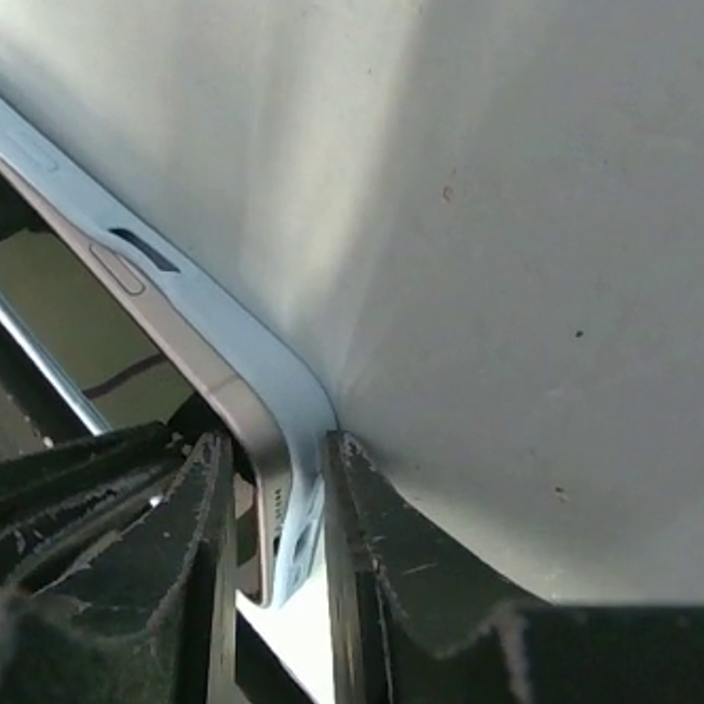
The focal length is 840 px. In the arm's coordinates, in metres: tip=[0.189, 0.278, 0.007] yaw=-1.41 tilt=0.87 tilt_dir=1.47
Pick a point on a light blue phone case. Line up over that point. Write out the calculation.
Light blue phone case: pixel (261, 353)
Where the gripper would land: (281, 424)
Offset right in the picture ≈ -0.010 m
Offset up in the picture ≈ 0.010 m
Picture right, in the arm's axes = (cos(yaw), sin(yaw)) = (cos(-1.41), sin(-1.41)) = (0.160, -0.987)
Picture up, in the arm's axes = (-sin(yaw), cos(yaw)) = (0.987, 0.160)
Move = offset right * picture right + offset up * picture up = -0.010 * (0.160, -0.987) + 0.010 * (0.987, 0.160) = (0.008, 0.011) m
Target = tip + move = (0.189, 0.278) + (0.008, 0.011) = (0.197, 0.289) m
Length of the move = sqrt(0.008^2 + 0.011^2) = 0.014 m
Lined up before moving (within 0.02 m)? 0.014 < 0.02, so yes
